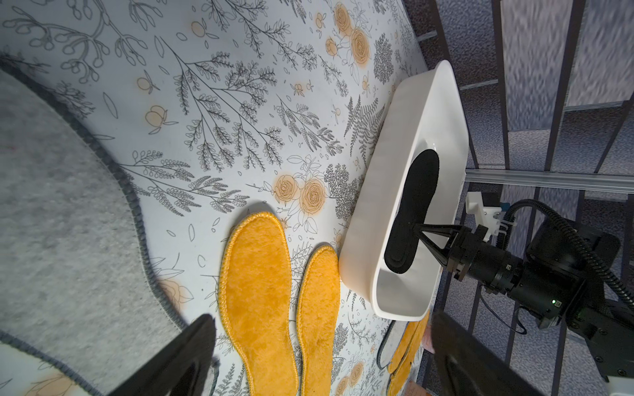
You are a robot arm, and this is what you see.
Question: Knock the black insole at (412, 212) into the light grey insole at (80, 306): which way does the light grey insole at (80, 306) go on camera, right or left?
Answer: left

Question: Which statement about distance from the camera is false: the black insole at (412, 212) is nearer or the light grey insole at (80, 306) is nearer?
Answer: the black insole is nearer

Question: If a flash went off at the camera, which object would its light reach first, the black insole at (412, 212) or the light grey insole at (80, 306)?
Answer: the light grey insole

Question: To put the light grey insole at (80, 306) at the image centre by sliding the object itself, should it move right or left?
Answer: right

